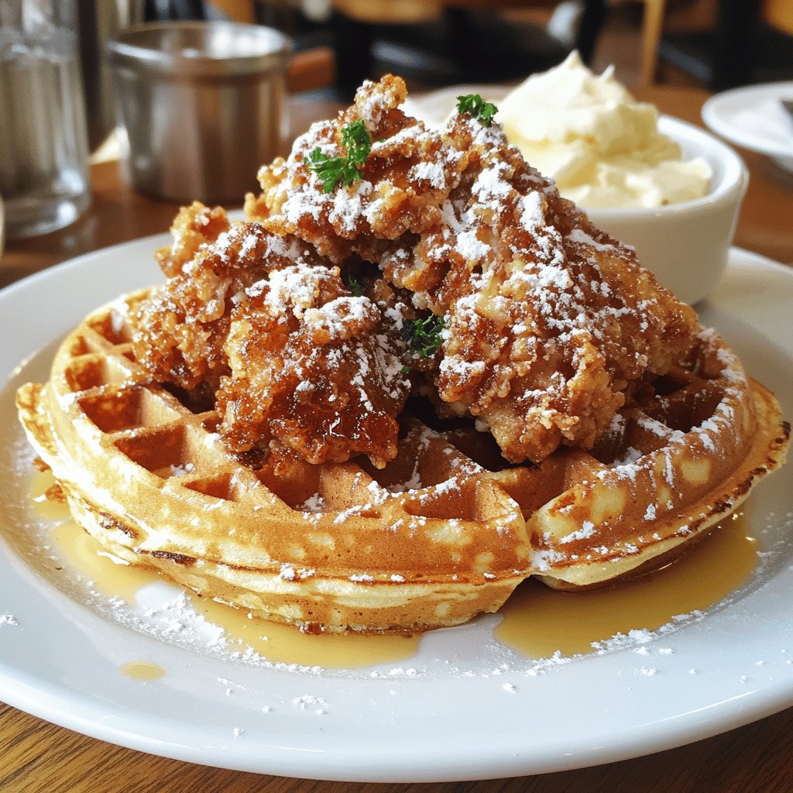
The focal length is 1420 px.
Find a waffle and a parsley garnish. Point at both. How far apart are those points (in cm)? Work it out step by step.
Waffle: at (395, 509), depth ≈ 33.7 cm
Parsley garnish: at (341, 164), depth ≈ 34.9 cm
Offset across the image ≈ 8.5 cm
Depth offset = 34.9 − 33.7 = 1.2 cm
Total distance = √(offset across the image² + depth offset²) = √(8.5² + 1.2²) = 8.6 cm
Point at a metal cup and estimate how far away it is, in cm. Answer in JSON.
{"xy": [200, 106], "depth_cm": 63.1}
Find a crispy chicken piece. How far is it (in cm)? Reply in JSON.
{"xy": [487, 272], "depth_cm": 34.2}
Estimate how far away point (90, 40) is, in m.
0.76
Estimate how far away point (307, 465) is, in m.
0.35
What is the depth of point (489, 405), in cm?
34.4
